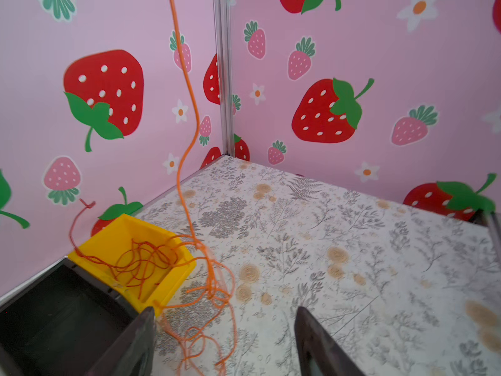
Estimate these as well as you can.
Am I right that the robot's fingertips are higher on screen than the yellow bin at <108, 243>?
No.
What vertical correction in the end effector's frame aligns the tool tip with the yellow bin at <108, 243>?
Move the gripper 0.172 meters down.
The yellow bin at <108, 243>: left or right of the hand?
My answer: left.
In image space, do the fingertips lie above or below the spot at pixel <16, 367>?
The fingertips appear above the spot at pixel <16, 367> in the picture.
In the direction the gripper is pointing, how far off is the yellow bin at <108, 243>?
I'd say 0.271 meters.
